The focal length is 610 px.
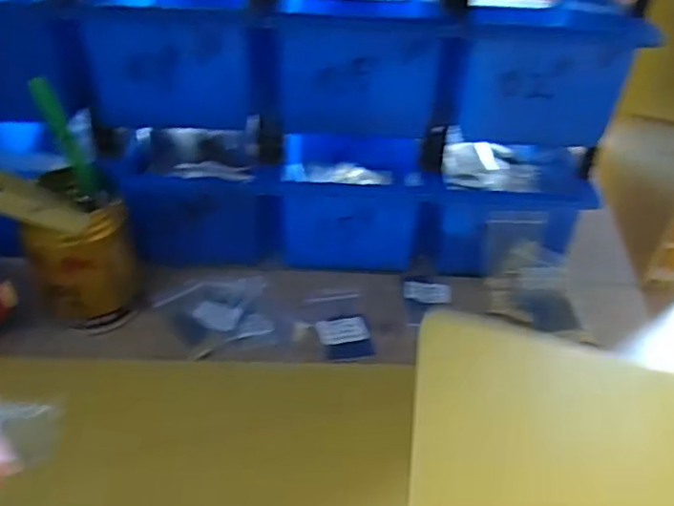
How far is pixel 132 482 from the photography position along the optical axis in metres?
0.348

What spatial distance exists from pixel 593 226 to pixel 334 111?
0.922ft

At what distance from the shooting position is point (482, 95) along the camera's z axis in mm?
380

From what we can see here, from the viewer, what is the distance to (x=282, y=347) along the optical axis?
397 millimetres

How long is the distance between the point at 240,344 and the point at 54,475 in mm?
127

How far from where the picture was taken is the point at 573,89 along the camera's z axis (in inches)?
14.51

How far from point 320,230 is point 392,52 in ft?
0.451

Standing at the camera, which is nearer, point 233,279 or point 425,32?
point 425,32

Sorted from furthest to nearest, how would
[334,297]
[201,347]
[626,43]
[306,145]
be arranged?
[306,145], [334,297], [201,347], [626,43]

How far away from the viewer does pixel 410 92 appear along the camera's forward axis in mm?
378

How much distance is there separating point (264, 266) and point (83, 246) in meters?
0.136

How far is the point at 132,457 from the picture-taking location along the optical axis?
35.1 centimetres

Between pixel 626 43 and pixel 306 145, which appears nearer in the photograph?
pixel 626 43

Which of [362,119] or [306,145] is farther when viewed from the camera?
[306,145]

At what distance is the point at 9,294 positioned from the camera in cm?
38.5

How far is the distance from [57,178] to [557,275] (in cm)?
35.0

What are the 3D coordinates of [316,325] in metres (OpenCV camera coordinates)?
(-0.014, 0.049, 0.410)

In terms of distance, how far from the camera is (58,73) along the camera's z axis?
0.374 meters

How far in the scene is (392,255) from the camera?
45.4 cm

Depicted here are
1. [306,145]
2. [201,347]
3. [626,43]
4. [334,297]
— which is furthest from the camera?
[306,145]

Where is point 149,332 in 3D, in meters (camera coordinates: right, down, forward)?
(-0.123, 0.052, 0.398)

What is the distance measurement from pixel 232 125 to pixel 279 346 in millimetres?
147

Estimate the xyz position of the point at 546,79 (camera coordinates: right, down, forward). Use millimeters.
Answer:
(125, -104, 363)
